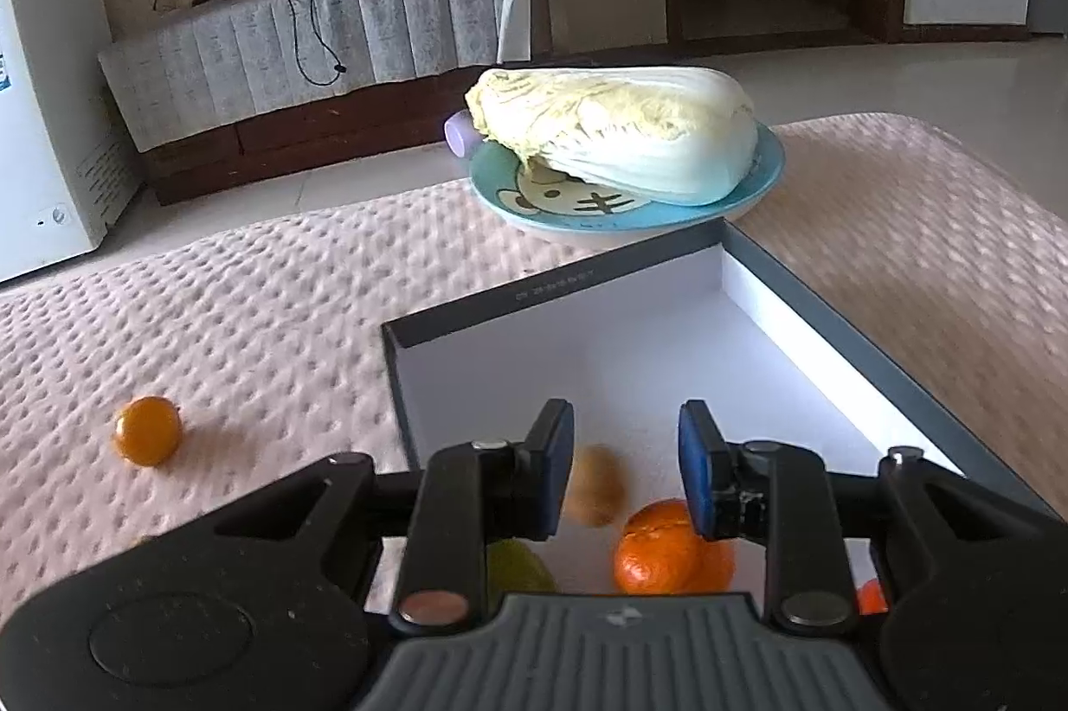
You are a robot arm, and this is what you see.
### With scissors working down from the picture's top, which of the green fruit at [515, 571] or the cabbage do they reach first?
the cabbage

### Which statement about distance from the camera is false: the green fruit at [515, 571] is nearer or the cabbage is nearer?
the cabbage is nearer

